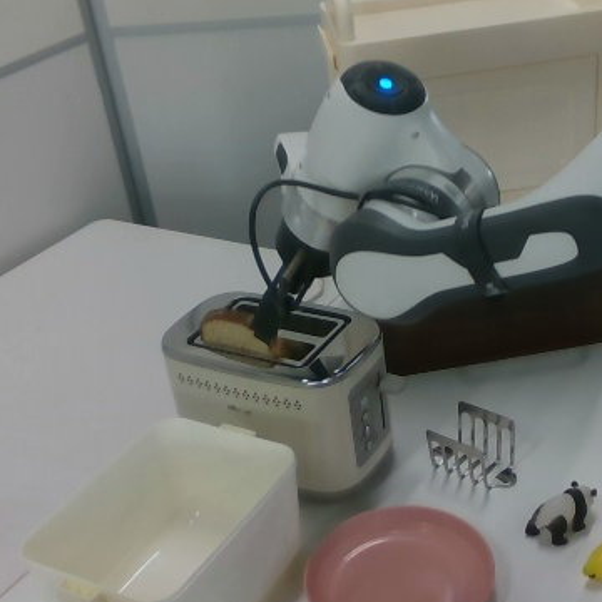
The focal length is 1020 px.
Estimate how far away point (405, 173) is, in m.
0.85
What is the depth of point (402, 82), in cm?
83.7
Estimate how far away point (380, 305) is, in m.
0.82
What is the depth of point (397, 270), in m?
0.79
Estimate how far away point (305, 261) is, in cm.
98.2
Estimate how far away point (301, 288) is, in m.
1.03
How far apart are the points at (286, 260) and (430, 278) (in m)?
0.25
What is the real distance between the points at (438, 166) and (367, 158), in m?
0.06
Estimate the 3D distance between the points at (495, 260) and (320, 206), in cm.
21.7
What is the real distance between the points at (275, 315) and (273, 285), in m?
0.04
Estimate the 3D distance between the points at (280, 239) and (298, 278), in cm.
4.2
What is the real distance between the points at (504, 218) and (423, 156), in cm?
13.4
